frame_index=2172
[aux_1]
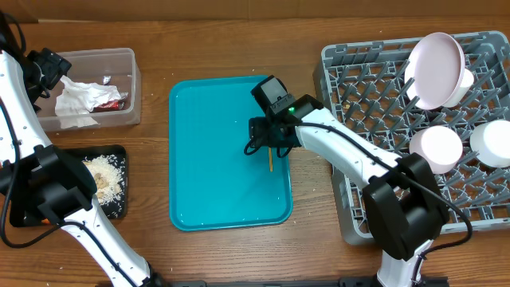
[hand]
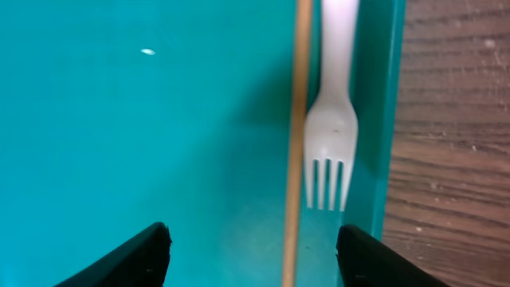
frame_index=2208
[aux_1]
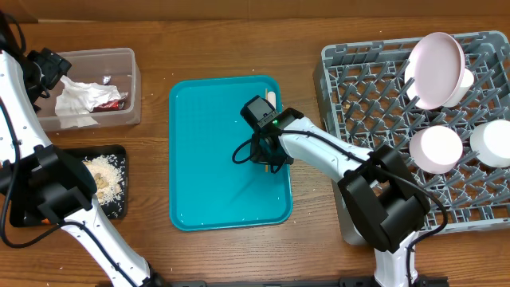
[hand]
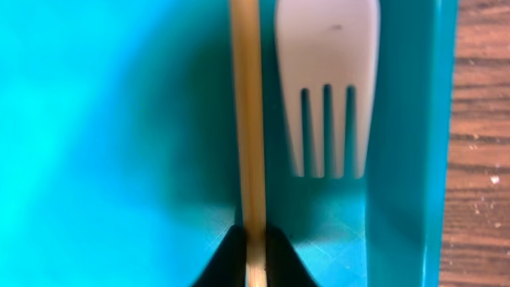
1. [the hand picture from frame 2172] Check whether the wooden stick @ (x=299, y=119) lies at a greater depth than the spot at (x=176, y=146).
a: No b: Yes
a
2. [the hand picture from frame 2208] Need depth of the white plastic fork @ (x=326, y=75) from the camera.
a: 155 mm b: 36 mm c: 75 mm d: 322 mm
c
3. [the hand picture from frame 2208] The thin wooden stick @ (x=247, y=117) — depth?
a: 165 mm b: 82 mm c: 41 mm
b
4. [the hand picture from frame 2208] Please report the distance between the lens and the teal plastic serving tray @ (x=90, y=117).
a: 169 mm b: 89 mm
b
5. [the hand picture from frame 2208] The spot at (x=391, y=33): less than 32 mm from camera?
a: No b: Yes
a
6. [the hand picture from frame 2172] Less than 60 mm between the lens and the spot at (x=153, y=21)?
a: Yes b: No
b
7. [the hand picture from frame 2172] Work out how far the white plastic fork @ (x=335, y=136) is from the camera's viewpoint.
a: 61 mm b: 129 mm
b
